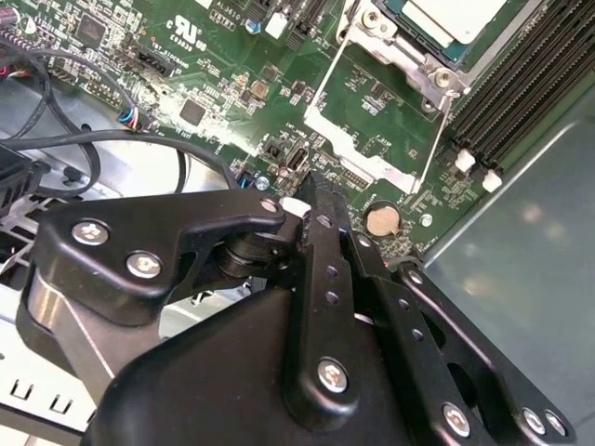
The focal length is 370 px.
Is the coin battery at (380, 220) at a shallower depth than the green circuit board at (233, 56)? Return a boolean.
false
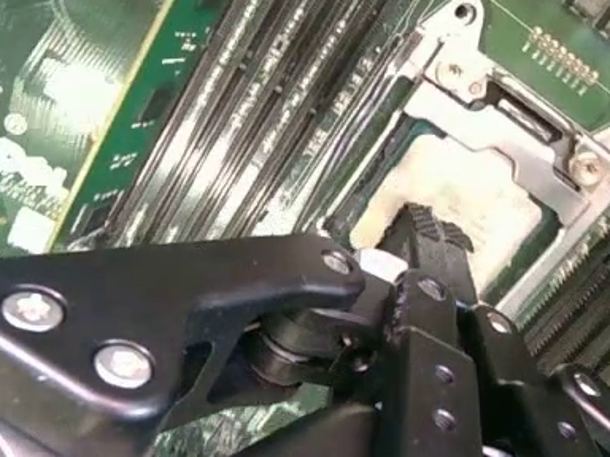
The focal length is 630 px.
Is the cpu at (488, 202) at a shallower depth than the spot at (77, 322)? Return a boolean.
false
